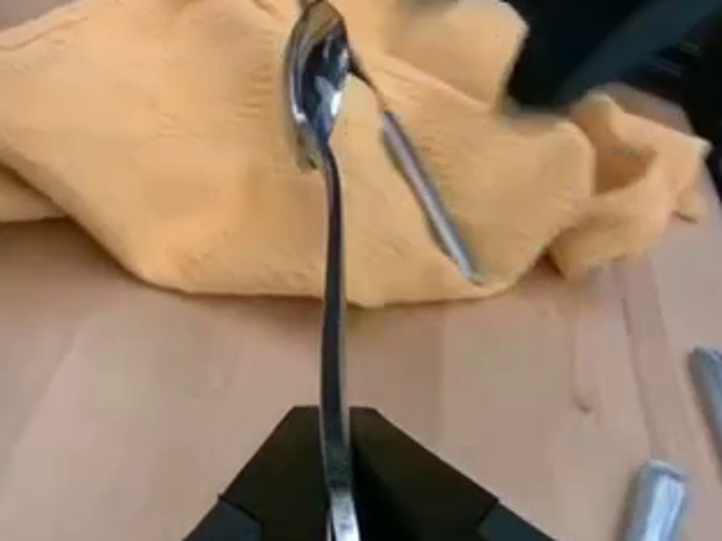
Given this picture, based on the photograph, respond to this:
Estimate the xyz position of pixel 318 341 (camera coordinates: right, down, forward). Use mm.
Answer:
(-18, 28, 296)

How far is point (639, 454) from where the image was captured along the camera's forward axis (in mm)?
320

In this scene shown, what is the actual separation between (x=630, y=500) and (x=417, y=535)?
261 mm

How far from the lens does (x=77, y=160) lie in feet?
0.860

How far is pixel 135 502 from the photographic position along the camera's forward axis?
21.8cm

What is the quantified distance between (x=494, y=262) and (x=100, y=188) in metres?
0.181

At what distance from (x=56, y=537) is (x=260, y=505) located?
0.160 meters

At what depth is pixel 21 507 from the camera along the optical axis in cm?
20.3

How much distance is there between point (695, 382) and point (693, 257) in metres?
0.107

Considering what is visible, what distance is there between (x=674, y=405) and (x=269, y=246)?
19.5 cm

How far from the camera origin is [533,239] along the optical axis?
0.363 metres

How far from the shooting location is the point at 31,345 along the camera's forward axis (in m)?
0.243

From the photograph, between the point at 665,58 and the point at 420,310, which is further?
the point at 665,58

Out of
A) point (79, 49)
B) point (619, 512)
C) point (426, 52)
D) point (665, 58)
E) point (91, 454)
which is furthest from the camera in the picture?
point (665, 58)

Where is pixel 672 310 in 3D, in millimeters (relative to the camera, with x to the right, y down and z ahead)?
(155, 21, 406)

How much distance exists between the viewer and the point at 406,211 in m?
0.328

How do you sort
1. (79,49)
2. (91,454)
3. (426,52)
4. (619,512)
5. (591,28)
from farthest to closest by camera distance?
(426,52) > (79,49) > (619,512) > (91,454) > (591,28)

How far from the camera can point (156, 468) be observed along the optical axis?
230 mm

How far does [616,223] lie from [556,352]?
71 mm

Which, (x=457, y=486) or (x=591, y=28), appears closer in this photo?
(x=457, y=486)

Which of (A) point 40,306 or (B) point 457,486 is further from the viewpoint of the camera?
(A) point 40,306

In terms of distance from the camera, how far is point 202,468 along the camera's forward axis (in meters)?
0.236

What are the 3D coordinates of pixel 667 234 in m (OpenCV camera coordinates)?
(0.172, -0.019, 0.462)
